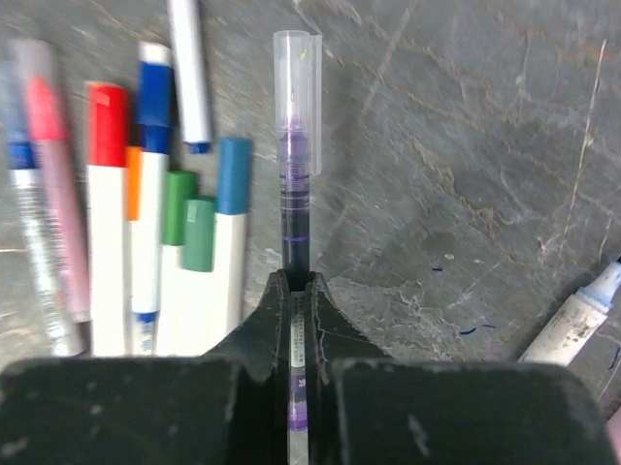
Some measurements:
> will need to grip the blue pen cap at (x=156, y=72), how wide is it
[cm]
1.2
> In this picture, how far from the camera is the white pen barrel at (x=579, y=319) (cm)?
16.3
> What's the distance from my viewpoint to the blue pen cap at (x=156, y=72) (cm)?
15.8
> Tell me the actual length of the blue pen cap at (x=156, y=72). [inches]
1.2
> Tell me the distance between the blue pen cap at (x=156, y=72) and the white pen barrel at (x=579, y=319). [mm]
189
